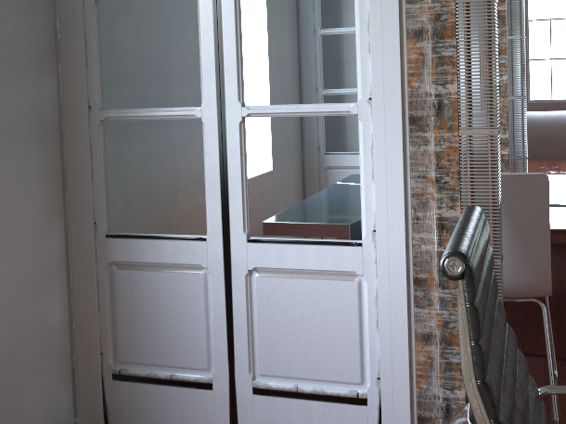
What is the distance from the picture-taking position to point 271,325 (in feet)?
9.41

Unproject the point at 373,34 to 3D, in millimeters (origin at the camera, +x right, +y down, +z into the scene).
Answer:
(287, -560, 2570)

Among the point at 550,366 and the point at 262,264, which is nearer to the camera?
the point at 262,264

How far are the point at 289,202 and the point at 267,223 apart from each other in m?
0.11

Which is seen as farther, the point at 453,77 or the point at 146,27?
the point at 146,27

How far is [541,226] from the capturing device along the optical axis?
2891mm

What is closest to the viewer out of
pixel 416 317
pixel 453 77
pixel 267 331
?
pixel 453 77

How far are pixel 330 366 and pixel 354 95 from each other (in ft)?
2.99

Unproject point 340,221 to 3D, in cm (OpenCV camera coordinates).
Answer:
(19, 3, 273)

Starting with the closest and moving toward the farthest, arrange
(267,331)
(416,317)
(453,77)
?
(453,77)
(416,317)
(267,331)

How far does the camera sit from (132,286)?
9.88ft

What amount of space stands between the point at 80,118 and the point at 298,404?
4.14 ft

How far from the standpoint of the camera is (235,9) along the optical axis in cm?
271

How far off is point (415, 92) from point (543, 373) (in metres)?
1.61

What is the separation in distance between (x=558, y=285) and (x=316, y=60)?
66.8 inches

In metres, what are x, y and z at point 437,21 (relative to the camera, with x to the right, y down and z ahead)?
(0.47, -0.58, 2.49)

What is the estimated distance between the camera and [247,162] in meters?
2.80

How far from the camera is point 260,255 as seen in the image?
282 centimetres

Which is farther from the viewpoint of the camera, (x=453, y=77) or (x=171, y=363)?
(x=171, y=363)

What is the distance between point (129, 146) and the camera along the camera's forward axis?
9.60 ft

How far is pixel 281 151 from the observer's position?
9.04 feet

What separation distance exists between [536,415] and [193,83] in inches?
68.4

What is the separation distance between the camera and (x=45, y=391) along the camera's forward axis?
2964 mm
